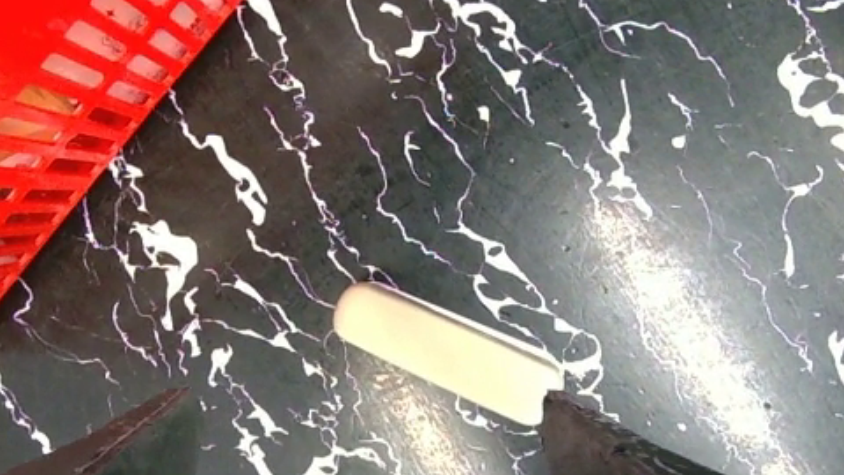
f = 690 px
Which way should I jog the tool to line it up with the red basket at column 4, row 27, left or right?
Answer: left
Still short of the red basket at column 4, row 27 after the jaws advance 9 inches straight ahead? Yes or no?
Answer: no
